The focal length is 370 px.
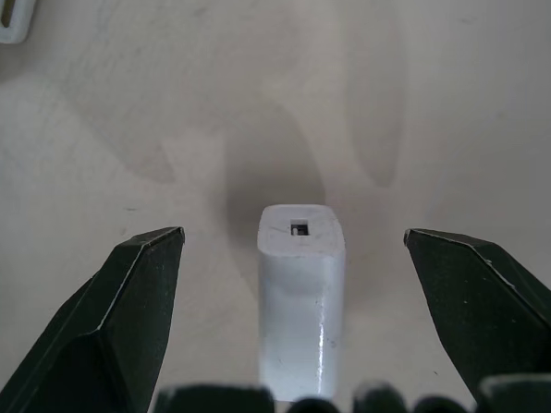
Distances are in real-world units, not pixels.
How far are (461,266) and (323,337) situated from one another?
3.9 centimetres

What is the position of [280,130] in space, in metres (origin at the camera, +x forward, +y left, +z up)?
(0.116, -0.002, 0.024)

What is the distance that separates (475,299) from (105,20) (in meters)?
0.119

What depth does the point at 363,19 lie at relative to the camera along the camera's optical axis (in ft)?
0.343

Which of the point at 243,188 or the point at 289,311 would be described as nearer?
the point at 289,311

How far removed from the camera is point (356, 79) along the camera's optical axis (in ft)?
0.361

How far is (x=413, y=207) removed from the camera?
122 millimetres

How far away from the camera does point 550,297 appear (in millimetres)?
65

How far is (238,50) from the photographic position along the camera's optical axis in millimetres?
108

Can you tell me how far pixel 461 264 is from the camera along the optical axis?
3.15 inches

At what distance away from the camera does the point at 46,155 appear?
119mm

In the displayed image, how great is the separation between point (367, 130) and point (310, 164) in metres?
0.021

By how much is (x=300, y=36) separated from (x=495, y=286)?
0.081 m

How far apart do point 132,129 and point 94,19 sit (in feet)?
0.107

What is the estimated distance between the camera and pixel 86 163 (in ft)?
0.394

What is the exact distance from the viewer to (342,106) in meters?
0.113

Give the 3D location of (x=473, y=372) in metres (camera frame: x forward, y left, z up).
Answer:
(0.076, -0.041, -0.034)

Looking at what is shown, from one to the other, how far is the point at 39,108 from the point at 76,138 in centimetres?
1.4

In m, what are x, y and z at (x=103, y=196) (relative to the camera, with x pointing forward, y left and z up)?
(0.124, 0.059, 0.004)

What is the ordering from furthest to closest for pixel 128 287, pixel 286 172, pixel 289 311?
pixel 286 172 > pixel 289 311 > pixel 128 287

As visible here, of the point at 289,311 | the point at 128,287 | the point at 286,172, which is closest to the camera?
the point at 128,287

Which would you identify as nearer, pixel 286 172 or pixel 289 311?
pixel 289 311

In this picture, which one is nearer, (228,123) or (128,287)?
(128,287)
